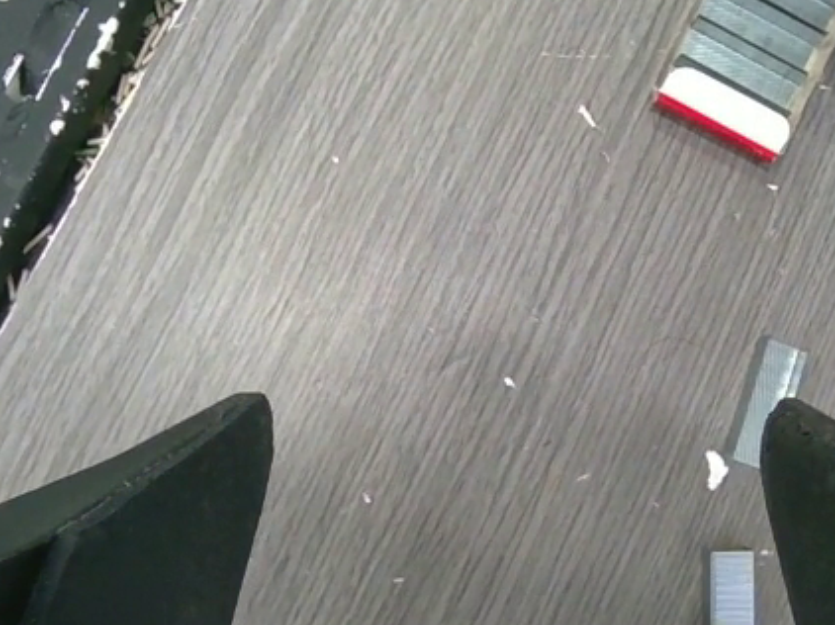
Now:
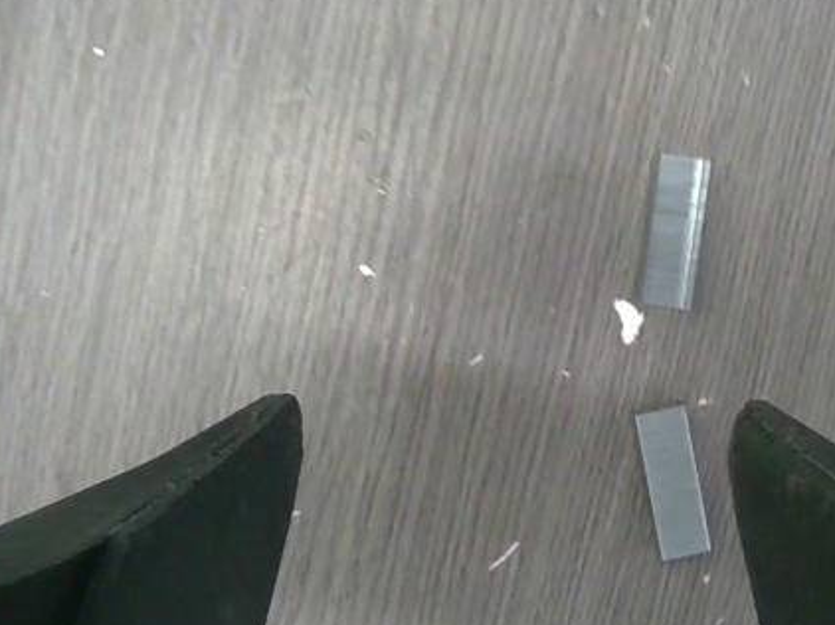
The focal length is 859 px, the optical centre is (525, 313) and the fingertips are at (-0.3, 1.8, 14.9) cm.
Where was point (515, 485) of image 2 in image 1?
[594, 594]
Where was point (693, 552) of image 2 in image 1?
out of view
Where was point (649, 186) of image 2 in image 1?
[753, 362]
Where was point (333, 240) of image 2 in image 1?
[487, 350]
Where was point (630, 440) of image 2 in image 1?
[698, 573]
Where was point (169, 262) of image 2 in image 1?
[347, 340]
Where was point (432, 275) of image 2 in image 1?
[562, 397]
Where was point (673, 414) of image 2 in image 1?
[740, 557]
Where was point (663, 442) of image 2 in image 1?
[728, 579]
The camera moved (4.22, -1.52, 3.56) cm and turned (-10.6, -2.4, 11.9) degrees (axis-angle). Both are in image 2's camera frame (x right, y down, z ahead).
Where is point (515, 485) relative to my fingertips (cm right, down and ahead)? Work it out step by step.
In image 1: (594, 594)
Lens distortion: small
Without the rotation = (594, 594) rotated by (10.6, 2.4, -11.9) degrees = (665, 405)
Parallax in x = 665 − 515 = 150 px
Pixels from centre = 665 − 525 = 140 px
Depth = (focal length × move right − pixels from centre × move ahead) ÷ parallax = (859 × 4.22 − 140 × 3.56) ÷ 150 = (3624.98 − 498.4) ÷ 150 = 3126.58 ÷ 150 = 20.8 cm
Right of the camera = (x − centre x) × depth ÷ focal length = (515 − 525) × 20.8 ÷ 859 = -0.2 cm
Down from the camera = (y − centre y) × depth ÷ focal length = (485 − 313) × 20.8 ÷ 859 = 4.2 cm
From the fingertips = (right, down, depth) − fingertips = (-0.2, 4.2, 20.8) − (-0.3, 1.8, 14.9) = (0.1, 2.4, 5.9) cm
Would the fingertips close on that exact spot? no
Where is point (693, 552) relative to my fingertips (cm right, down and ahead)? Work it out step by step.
In image 1: out of view, so can't triangulate
Depth ≈ 20.4 cm
Right of the camera = (x − centre x) × depth ÷ focal length = (693 − 525) × 20.4 ÷ 859 = 4.0 cm
Down from the camera = (y − centre y) × depth ÷ focal length = (552 − 313) × 20.4 ÷ 859 = 5.7 cm
From the fingertips = (right, down, depth) − fingertips = (4.0, 5.7, 20.4) − (-0.3, 1.8, 14.9) = (4.3, 3.9, 5.5) cm
Would the fingertips close on that exact spot? no
